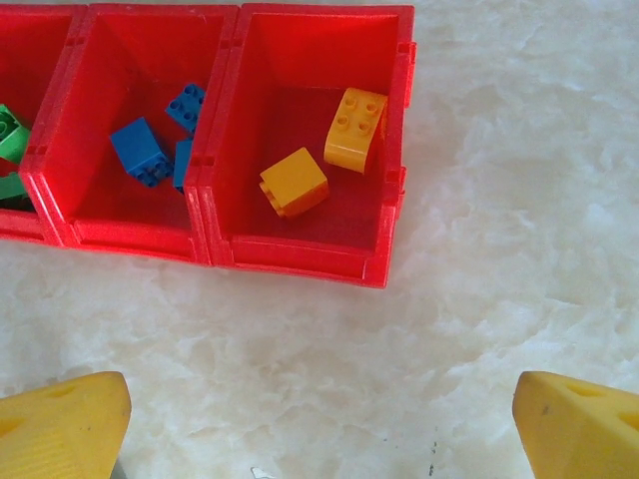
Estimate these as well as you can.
real distance the red tray @ <301, 261> to the green brick @ <8, 129>: 27.1 centimeters
real distance the spot at pixel <575, 339> to the spot at pixel <126, 251>: 32.1 centimeters
real distance the spot at pixel <578, 238> to the spot at pixel <82, 418>: 30.9 centimeters
real distance the spot at pixel <556, 117> to the spot at pixel <21, 309>: 45.9 centimeters
sensor-to-green brick @ <8, 129> distance: 31.8 centimeters
